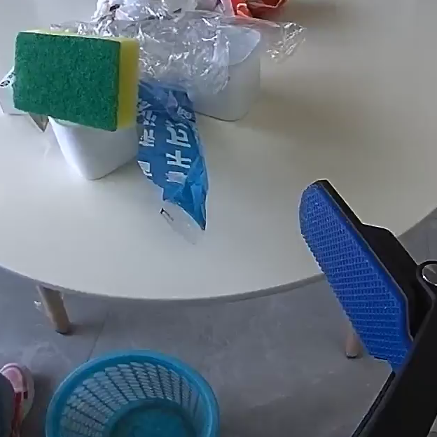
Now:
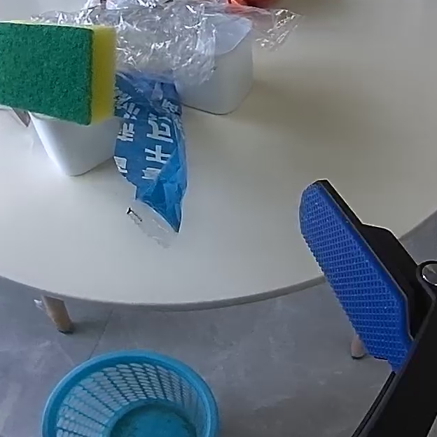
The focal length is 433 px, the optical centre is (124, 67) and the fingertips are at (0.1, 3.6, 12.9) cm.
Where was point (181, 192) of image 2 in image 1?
[205, 194]
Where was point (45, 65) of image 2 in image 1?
[72, 75]
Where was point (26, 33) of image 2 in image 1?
[53, 43]
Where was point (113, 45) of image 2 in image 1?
[137, 56]
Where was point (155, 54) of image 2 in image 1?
[173, 64]
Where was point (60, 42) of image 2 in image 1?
[87, 53]
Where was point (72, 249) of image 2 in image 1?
[94, 249]
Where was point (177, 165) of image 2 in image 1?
[201, 169]
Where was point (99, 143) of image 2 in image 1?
[119, 148]
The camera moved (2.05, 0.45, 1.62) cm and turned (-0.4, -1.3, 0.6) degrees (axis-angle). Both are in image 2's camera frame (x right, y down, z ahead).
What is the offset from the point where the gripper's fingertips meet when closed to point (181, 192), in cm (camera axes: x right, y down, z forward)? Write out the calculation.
Same point in image 1: (205, 194)
Lens distortion: small
Corrected for the turn = (205, 194) rotated by (0.4, 1.3, -0.6) degrees = (216, 190)
Disparity in x = 216 - 181 = 35 px
Pixels from centre = 216 - 124 = 92 px
Depth = (focal length * move right - pixels from centre * move ahead) / disparity = (433 * 2.05 - 92 * 1.62) / 35 = (887.65 - 149.04) / 35 = 738.61 / 35 = 21.1 cm
Right of the camera ~ 2.9 cm
Down from the camera ~ 6.3 cm
Offset = (right, down, depth) - fingertips = (2.9, 6.3, 21.1) - (0.1, 3.6, 12.9) = (2.8, 2.7, 8.2) cm
Is that point where the fingertips would close? no
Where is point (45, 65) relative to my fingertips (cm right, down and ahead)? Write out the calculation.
Same point in image 1: (72, 75)
Lens distortion: small
Corrected for the turn = (72, 75) rotated by (0.4, 1.3, -0.6) degrees = (82, 72)
Disparity in x = 82 - 45 = 37 px
Pixels from centre = 82 - 124 = -42 px
Depth = (focal length * move right - pixels from centre * move ahead) / disparity = (433 * 2.05 - (-42) * 1.62) / 37 = (887.65 - (-68.04)) / 37 = 955.69 / 37 = 25.8 cm
Right of the camera = (x - centre x) * depth / focal length = (45 - 124) * 25.8 / 433 = -4.7 cm
Down from the camera = (y - centre y) * depth / focal length = (65 - 67) * 25.8 / 433 = -0.1 cm
Offset = (right, down, depth) - fingertips = (-4.7, -0.1, 25.8) - (0.1, 3.6, 12.9) = (-4.8, -3.7, 12.9) cm
Is that point where the fingertips would close? no
